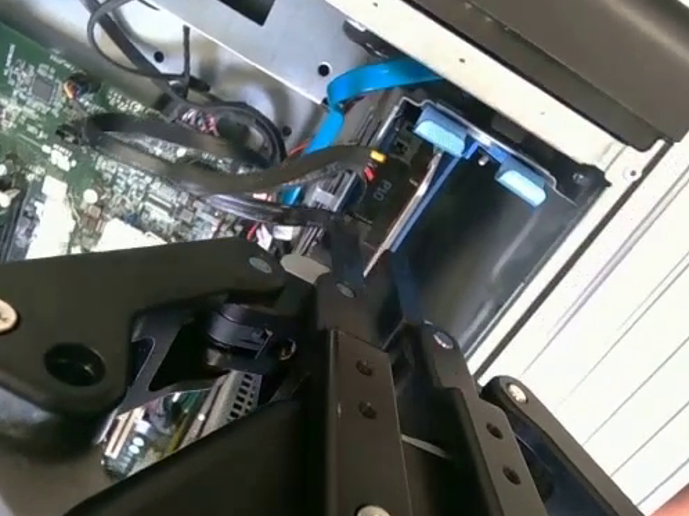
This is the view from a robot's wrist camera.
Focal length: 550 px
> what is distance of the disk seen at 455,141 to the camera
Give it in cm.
17.2 cm
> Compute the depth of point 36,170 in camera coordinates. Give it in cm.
33.1 cm
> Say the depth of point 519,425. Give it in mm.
108 mm
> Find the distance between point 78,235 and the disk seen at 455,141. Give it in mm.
268 mm
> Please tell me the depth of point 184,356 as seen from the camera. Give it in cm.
10.3 cm
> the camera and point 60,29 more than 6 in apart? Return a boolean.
True
